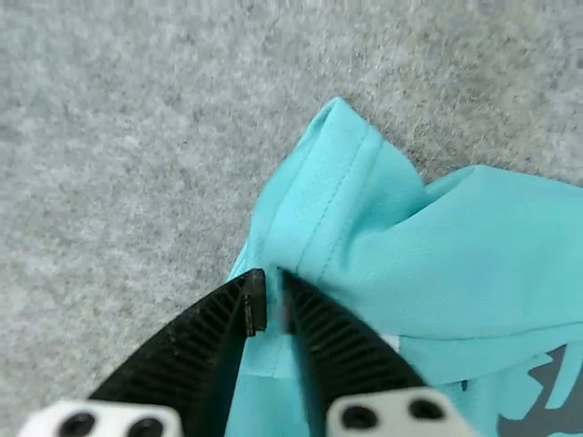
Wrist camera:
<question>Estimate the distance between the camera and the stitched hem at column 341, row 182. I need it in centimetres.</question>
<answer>about 12.6 centimetres</answer>
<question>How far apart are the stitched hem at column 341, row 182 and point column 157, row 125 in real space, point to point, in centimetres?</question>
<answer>about 6.0 centimetres</answer>
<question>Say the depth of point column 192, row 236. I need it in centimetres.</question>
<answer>about 13.4 centimetres</answer>
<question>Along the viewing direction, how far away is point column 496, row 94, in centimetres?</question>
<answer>about 14.4 centimetres</answer>
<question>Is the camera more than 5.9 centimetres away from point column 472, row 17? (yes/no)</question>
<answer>yes</answer>
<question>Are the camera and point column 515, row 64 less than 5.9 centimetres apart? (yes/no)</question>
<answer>no</answer>
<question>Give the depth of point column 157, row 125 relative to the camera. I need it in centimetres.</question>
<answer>about 13.1 centimetres</answer>
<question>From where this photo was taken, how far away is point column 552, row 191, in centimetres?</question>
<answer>about 13.4 centimetres</answer>
